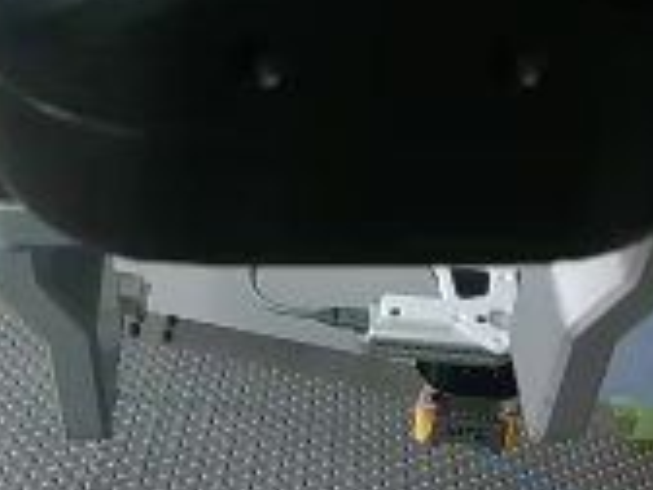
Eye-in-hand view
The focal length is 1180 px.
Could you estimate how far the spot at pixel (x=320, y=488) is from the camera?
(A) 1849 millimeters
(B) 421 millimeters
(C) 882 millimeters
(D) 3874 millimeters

C

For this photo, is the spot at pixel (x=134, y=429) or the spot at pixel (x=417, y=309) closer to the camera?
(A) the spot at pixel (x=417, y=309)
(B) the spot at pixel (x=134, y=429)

A

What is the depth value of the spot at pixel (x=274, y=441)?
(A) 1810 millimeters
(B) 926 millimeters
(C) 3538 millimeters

B

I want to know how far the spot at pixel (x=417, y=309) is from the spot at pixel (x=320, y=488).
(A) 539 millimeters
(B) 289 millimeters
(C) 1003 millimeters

B

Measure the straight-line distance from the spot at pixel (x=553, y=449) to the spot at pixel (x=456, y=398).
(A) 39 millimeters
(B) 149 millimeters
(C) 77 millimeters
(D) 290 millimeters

D

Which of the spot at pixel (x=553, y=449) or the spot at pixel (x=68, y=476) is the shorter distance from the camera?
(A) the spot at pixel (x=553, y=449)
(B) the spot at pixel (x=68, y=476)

B

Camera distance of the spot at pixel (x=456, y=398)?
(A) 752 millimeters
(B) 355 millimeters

A

